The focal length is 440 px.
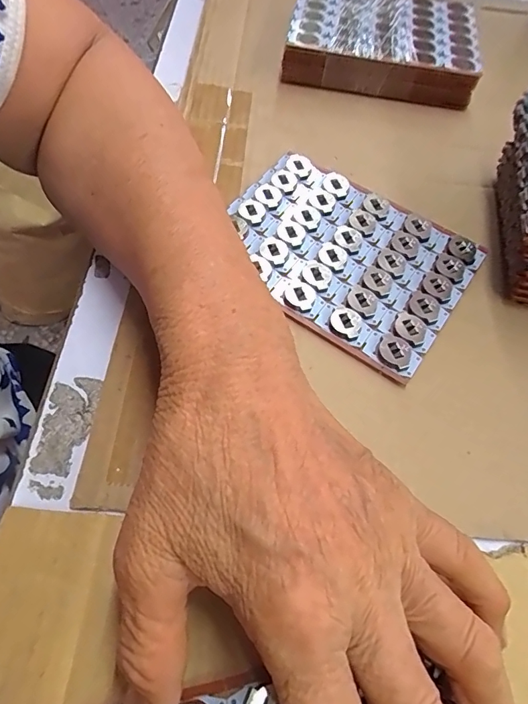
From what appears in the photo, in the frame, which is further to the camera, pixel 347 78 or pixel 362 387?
pixel 347 78

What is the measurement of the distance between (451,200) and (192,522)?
294 mm

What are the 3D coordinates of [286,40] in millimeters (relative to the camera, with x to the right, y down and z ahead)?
(17, -241, 342)

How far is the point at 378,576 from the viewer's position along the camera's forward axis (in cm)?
14.0

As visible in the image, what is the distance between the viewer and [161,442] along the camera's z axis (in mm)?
144

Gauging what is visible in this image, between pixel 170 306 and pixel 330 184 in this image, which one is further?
pixel 330 184

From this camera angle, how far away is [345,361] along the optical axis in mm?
238

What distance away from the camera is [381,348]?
23.3cm

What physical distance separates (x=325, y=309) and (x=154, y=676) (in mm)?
177

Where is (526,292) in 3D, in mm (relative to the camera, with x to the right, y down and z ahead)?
(150, -34, 252)

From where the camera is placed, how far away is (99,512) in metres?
0.192

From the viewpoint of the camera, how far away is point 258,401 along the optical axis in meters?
0.148

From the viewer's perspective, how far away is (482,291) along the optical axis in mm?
263

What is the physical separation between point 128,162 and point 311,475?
15.9cm

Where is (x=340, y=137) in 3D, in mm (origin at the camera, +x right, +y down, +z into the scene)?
(57, -160, 330)

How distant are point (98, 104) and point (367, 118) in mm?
211

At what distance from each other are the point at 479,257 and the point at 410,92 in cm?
16.5

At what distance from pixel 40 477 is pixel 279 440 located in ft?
0.398

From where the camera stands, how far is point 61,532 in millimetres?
187

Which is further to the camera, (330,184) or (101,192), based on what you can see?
(330,184)

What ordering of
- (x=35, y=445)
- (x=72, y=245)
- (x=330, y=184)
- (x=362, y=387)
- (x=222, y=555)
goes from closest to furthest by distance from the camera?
(x=222, y=555), (x=35, y=445), (x=362, y=387), (x=330, y=184), (x=72, y=245)

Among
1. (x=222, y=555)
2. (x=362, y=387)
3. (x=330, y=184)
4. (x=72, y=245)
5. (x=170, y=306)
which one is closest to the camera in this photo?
(x=222, y=555)

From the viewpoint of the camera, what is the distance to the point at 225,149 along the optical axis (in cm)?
31.6
